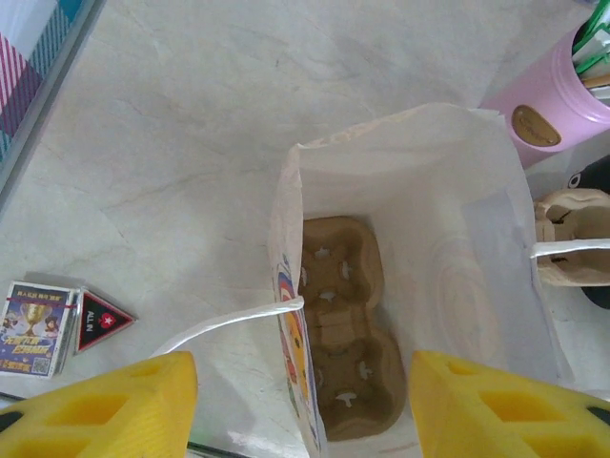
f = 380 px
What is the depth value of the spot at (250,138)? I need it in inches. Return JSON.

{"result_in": 17.6}

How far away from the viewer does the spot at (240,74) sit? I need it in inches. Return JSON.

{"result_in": 18.2}

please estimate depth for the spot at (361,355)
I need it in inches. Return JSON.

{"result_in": 15.6}

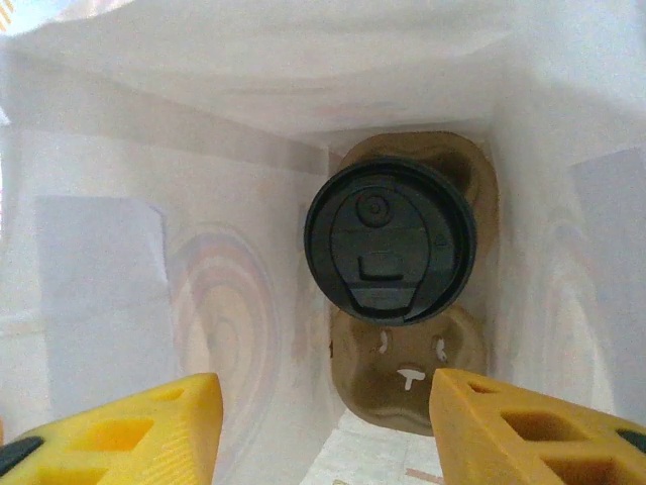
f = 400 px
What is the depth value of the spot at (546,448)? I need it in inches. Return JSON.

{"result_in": 2.3}

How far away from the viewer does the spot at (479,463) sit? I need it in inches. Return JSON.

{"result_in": 2.6}

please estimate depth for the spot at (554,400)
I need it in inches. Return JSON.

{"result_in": 2.9}

